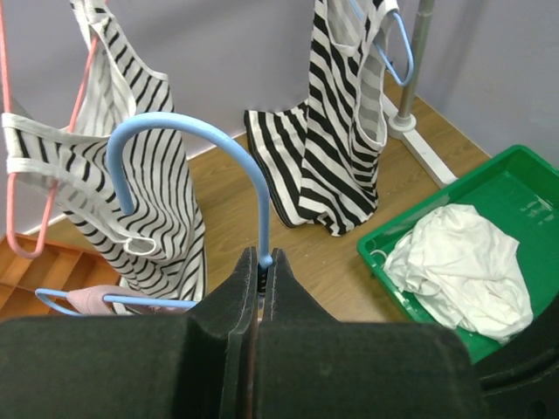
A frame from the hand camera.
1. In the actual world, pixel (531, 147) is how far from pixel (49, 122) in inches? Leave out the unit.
33.9
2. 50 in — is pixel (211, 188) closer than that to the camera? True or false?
true
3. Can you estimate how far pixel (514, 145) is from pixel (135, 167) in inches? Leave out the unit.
27.2
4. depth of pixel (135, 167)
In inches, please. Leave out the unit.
17.6
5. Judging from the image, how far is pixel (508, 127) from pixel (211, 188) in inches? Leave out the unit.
23.6
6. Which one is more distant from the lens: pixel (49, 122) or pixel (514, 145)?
pixel (514, 145)
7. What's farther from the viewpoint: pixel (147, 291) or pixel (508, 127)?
pixel (508, 127)
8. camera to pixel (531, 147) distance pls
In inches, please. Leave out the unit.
25.1
